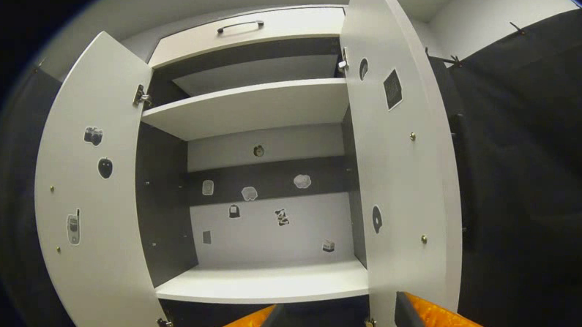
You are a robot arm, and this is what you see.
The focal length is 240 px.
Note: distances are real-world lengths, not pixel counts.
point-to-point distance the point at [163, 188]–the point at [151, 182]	2.7 in
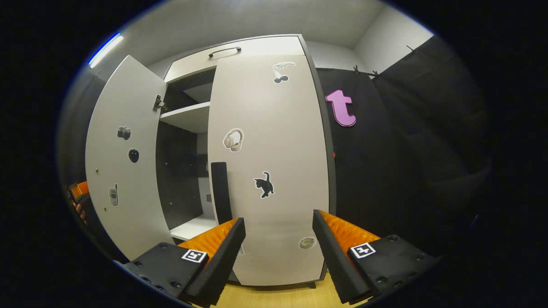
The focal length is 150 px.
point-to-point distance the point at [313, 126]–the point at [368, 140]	29.4 in
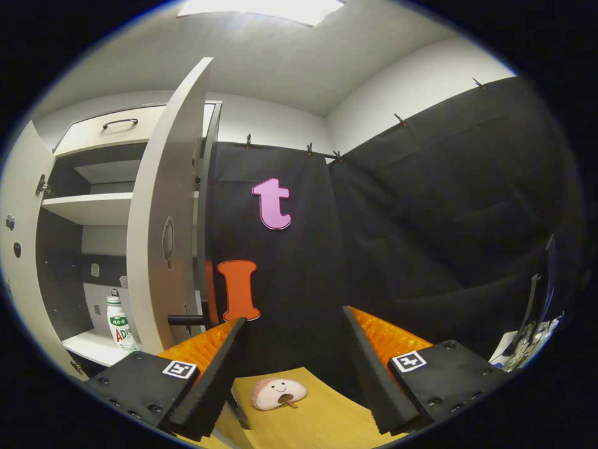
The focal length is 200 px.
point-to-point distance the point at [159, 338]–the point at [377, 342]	5.5 in
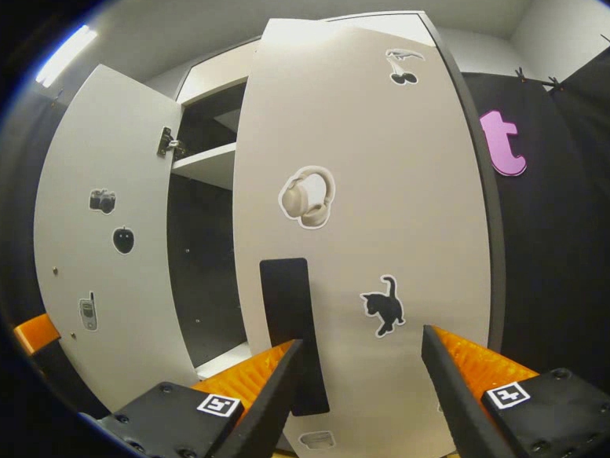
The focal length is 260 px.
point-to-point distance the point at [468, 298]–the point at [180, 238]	21.4 in
